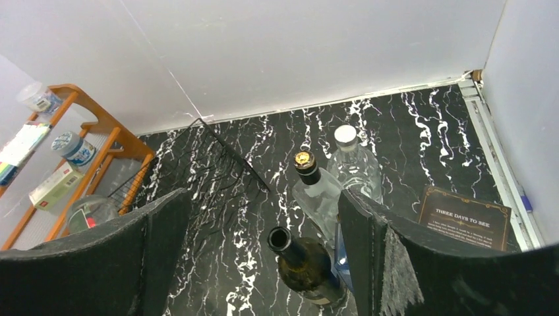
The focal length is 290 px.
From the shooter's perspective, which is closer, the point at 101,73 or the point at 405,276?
the point at 405,276

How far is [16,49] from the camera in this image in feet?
2.497

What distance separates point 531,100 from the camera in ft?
1.621

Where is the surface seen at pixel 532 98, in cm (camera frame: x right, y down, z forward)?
(44.1, -10.9, 49.4)

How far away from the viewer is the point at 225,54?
0.723m

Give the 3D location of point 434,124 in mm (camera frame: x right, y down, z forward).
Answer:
(357, -85, 656)

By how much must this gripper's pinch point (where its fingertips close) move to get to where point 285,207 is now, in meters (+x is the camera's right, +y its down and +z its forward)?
(0.021, 0.090, 0.510)

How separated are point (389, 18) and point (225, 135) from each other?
519 millimetres

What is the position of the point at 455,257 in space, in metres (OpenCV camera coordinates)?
(0.035, 0.019, 0.056)

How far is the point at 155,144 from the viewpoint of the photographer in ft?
3.055

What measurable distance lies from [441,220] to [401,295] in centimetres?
52.6

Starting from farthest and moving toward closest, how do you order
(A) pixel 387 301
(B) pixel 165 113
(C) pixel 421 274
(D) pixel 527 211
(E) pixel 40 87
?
(B) pixel 165 113 > (E) pixel 40 87 > (D) pixel 527 211 > (A) pixel 387 301 > (C) pixel 421 274

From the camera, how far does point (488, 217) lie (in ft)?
1.669

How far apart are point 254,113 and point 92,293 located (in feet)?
2.657

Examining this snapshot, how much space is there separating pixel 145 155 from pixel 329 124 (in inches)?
22.14

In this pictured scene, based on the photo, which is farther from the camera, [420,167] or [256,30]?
[256,30]

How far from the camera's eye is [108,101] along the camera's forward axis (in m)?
0.900

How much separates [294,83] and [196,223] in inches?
17.70

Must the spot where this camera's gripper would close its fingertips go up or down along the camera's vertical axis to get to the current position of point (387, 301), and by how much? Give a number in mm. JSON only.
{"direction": "down", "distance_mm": 27}

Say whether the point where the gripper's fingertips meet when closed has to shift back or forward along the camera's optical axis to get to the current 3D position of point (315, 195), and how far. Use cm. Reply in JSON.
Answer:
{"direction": "forward", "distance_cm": 26.8}

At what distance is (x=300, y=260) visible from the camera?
0.344 meters

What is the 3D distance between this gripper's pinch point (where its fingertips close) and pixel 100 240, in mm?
82

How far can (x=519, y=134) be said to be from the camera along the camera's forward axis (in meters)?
0.547

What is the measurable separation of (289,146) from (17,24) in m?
0.738

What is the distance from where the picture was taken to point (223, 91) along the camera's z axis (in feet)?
2.705

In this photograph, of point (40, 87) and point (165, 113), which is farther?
point (165, 113)

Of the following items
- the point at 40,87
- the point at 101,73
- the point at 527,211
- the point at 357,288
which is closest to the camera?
the point at 357,288
